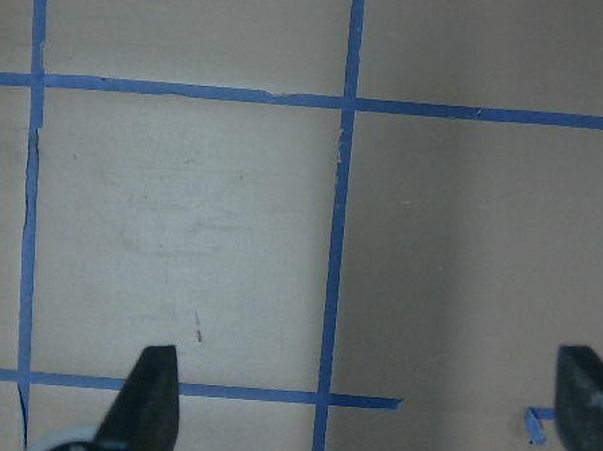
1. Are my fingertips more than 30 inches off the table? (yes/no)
No
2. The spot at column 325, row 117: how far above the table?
0.0 inches
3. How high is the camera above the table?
18.9 inches
